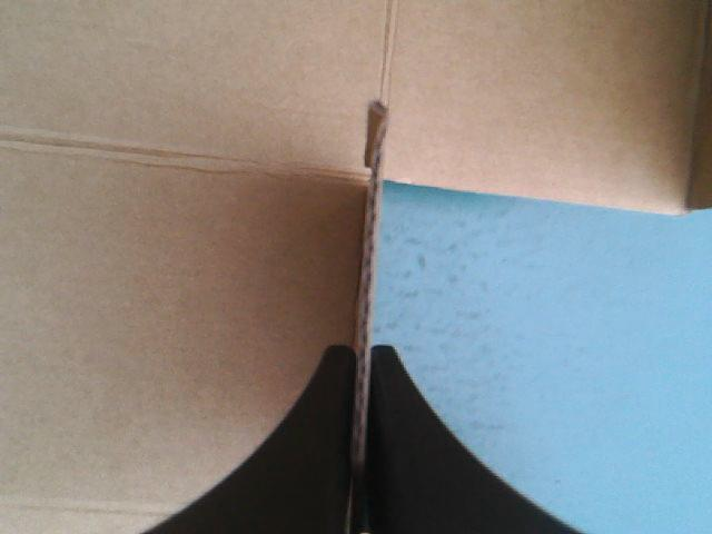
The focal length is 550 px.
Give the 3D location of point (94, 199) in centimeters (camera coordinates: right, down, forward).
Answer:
(-9.1, -1.4, 19.4)

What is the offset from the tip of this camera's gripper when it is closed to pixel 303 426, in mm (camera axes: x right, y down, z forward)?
(-9, -3, -37)

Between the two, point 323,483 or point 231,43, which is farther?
point 231,43

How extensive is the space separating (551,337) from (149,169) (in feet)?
0.590

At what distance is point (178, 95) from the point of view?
0.197 meters

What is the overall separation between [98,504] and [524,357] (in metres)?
0.178

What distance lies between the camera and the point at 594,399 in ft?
0.822

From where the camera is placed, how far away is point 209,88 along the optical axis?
0.199 m

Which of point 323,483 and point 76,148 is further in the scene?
point 76,148

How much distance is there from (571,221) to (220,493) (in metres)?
0.210

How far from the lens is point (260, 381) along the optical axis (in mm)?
211

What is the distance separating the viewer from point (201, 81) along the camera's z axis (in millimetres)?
199

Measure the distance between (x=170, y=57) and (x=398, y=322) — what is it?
133 mm

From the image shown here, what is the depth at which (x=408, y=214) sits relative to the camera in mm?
223

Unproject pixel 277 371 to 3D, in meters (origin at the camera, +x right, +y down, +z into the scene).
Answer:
(-0.030, 0.050, 0.212)

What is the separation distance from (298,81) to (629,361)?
0.628 feet

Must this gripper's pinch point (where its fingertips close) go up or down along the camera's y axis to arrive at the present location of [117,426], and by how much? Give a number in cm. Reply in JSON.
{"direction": "down", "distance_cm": 3.5}

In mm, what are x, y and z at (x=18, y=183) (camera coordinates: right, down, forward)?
(-114, -20, 188)

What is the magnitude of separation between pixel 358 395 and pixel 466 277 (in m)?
0.141

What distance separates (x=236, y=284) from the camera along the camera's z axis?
0.206m

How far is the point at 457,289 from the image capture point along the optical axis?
23.3 cm

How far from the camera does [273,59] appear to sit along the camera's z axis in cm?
20.3

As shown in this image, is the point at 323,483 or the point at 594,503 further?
the point at 594,503

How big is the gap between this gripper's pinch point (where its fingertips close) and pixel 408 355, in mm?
113

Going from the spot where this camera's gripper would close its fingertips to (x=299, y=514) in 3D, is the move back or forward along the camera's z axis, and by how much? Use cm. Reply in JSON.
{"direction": "back", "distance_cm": 6.1}
